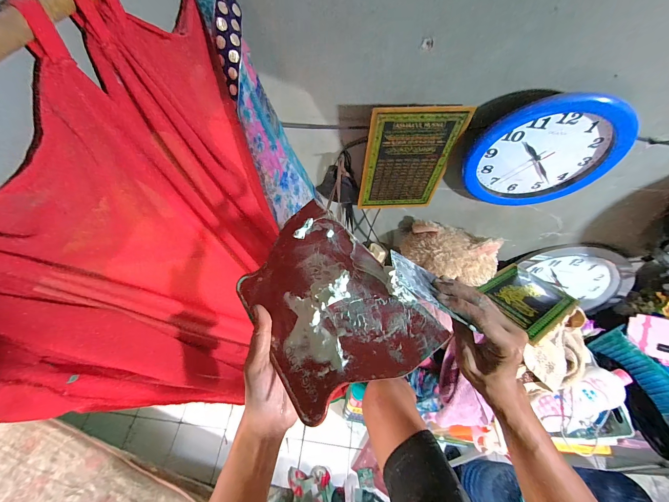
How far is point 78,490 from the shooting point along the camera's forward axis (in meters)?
1.200

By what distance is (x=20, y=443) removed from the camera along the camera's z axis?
1.270 m

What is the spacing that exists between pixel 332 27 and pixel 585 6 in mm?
389

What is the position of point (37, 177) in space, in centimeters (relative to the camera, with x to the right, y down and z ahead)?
(-23.2, -5.8, 22.0)

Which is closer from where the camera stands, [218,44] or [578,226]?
[218,44]

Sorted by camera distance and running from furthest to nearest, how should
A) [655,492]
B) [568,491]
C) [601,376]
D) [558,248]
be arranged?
[655,492]
[558,248]
[601,376]
[568,491]

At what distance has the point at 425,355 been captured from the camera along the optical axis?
0.227 metres

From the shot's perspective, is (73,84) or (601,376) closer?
(73,84)

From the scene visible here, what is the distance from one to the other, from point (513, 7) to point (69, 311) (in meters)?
0.681

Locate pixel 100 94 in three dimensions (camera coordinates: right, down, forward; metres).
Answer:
(-0.218, -0.146, 0.261)

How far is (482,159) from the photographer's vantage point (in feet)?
2.047

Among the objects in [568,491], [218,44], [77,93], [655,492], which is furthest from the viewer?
[655,492]

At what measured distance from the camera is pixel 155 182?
333mm

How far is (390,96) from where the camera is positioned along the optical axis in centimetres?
56.2

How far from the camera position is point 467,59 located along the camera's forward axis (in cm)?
48.8

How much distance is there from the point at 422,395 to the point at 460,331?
63.9cm

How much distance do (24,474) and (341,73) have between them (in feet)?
6.796

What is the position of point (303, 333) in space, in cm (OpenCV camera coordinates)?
(-3.0, 8.0, 27.2)

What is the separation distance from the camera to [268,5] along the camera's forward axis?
1.560 ft

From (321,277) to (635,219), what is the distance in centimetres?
89.7

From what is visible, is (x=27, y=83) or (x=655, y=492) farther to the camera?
(x=655, y=492)

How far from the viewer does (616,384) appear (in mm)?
747

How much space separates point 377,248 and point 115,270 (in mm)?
735
